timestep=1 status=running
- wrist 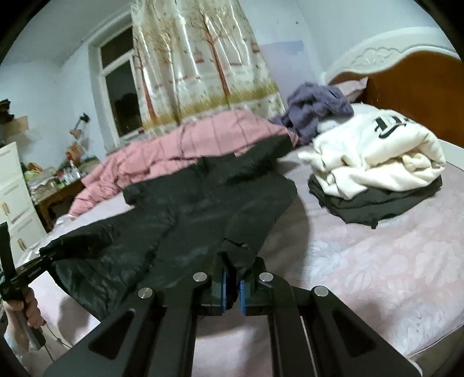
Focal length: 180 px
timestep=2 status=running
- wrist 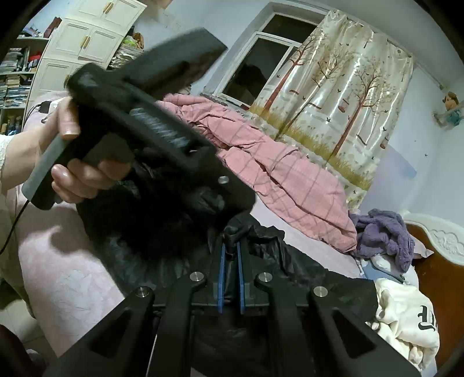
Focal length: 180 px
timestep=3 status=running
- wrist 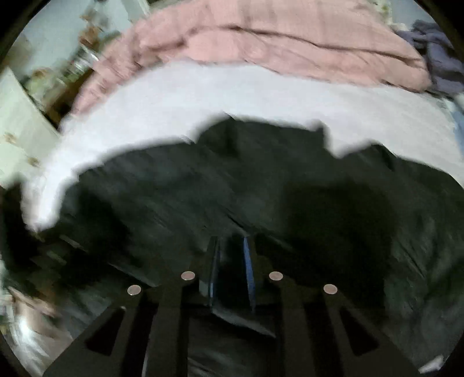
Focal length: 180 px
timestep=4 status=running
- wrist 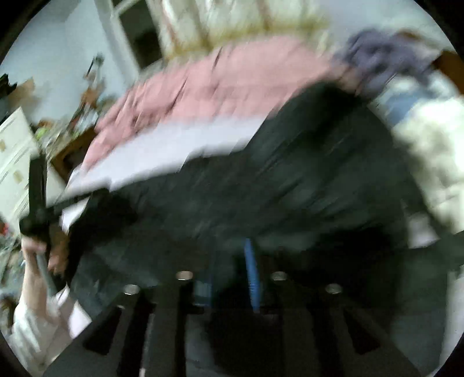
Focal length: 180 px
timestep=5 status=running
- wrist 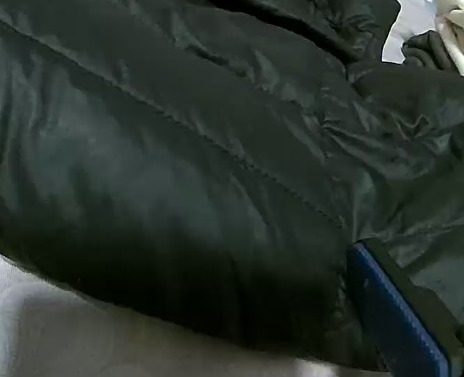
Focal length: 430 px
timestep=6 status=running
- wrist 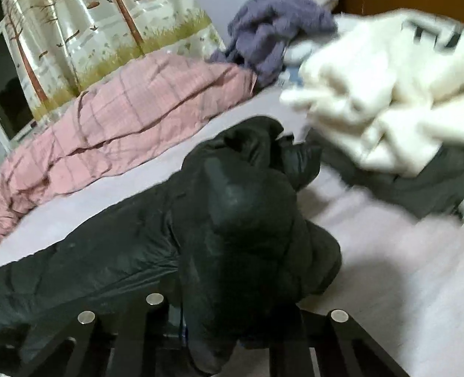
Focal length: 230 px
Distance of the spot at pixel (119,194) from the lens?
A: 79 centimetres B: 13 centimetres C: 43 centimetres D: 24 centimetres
C

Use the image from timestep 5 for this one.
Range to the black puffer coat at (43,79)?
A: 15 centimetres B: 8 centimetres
B

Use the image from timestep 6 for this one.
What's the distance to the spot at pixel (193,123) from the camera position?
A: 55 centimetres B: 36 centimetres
A

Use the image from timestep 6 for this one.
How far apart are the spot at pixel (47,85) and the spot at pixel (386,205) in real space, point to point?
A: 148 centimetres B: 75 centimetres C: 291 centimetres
A

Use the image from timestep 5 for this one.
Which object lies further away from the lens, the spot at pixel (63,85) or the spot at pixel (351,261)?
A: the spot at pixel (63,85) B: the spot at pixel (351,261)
B

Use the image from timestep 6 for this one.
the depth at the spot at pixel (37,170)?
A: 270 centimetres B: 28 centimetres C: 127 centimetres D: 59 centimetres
D

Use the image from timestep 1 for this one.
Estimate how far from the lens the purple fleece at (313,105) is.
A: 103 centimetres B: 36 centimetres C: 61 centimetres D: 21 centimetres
C

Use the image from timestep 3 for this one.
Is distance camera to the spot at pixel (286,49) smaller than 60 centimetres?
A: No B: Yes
B

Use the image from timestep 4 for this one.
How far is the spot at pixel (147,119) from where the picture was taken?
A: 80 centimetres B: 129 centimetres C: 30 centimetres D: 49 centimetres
A

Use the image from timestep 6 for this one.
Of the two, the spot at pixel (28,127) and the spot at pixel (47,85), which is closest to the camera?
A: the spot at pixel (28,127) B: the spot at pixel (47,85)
B

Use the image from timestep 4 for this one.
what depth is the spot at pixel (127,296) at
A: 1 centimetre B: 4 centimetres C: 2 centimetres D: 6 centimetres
D

